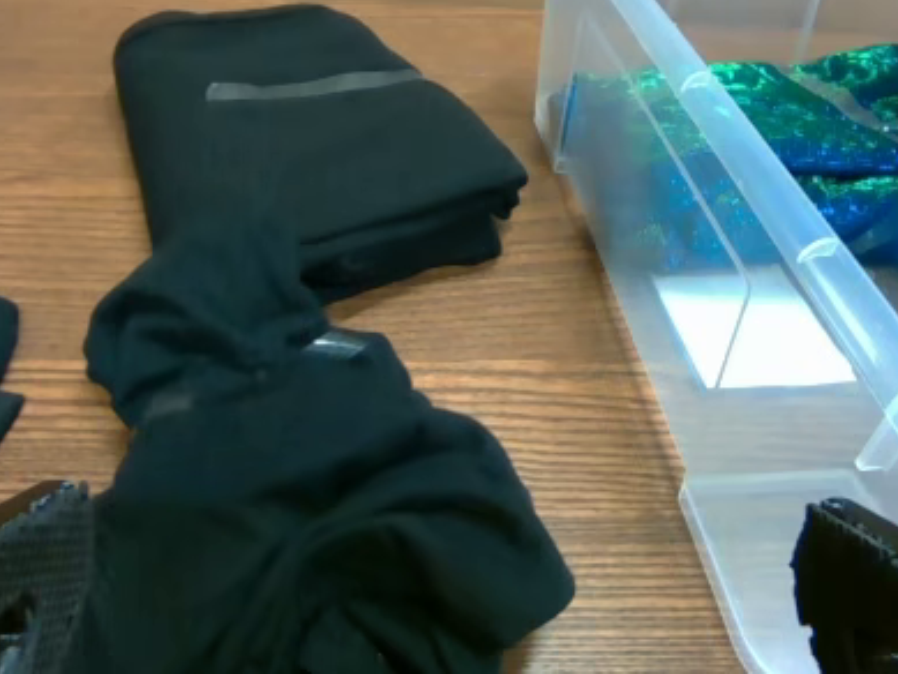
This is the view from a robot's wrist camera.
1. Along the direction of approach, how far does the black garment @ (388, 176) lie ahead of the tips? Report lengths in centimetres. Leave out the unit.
23.4
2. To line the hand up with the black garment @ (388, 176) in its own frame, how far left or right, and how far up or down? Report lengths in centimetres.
left 2.7 / down 3.6
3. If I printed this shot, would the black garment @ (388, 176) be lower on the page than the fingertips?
no
